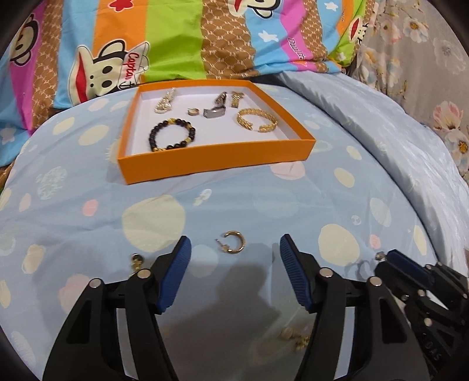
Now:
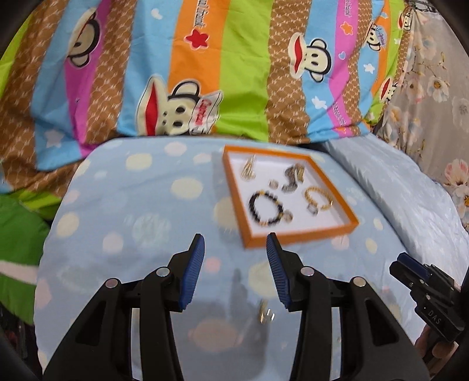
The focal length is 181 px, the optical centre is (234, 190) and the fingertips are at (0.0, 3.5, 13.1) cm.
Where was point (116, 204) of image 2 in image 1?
[35, 168]
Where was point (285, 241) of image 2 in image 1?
[182, 167]
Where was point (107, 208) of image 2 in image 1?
[28, 173]
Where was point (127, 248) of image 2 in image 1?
[32, 205]
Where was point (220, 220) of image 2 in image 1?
[112, 156]
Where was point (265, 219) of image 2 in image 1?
[163, 146]
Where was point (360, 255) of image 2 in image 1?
[326, 189]
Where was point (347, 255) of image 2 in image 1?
[302, 188]
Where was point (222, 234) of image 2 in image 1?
[110, 170]
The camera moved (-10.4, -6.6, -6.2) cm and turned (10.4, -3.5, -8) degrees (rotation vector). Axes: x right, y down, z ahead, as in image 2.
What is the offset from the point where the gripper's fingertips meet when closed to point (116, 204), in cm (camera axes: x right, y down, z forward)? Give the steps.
Same point in image 1: (35, 168)
Lens distortion: too large to triangulate
Depth ~ 21.9 cm
Right of the camera ~ -17.0 cm
Down from the camera ~ 2.1 cm
From the fingertips = (right, down, depth) - fingertips = (-17.0, 2.1, 21.9) - (0.0, 3.5, 13.1) = (-17.0, -1.4, 8.8) cm
Between the fingers? no
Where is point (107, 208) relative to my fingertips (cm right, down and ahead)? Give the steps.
Same point in image 1: (28, 173)
Lens distortion: too large to triangulate
Depth ~ 21.1 cm
Right of the camera ~ -18.2 cm
Down from the camera ~ 2.6 cm
From the fingertips = (right, down, depth) - fingertips = (-18.2, 2.6, 21.1) - (0.0, 3.5, 13.1) = (-18.2, -0.9, 8.0) cm
Between the fingers? no
